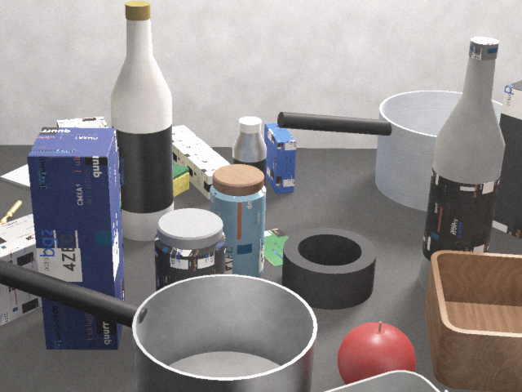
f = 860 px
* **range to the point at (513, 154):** 44.4 in.
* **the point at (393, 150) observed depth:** 48.3 in.
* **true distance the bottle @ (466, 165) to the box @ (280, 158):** 13.9 in.
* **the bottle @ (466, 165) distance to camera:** 37.3 in.
